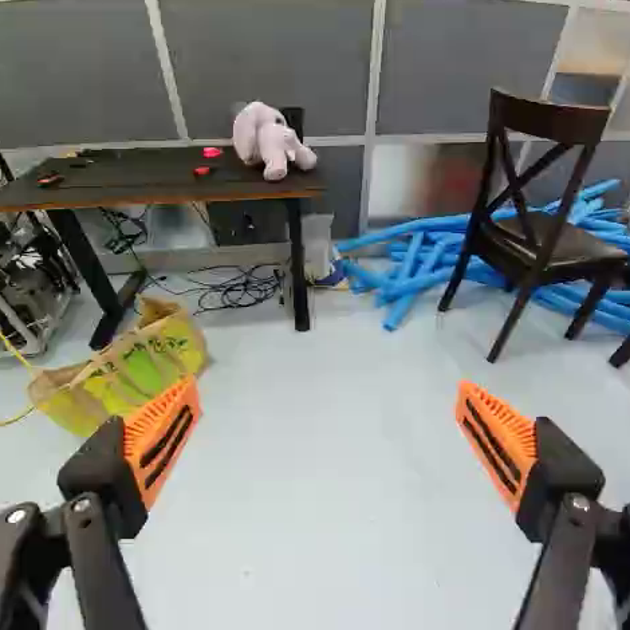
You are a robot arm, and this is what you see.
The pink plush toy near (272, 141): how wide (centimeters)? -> 26.3 cm, roughly.
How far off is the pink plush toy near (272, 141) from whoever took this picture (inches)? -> Looks like 41.4 in.
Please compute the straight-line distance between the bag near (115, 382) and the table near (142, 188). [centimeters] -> Just about 62.4 cm.
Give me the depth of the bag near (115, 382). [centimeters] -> 99.3 cm, roughly.
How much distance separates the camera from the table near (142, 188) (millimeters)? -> Close to 1027 mm.
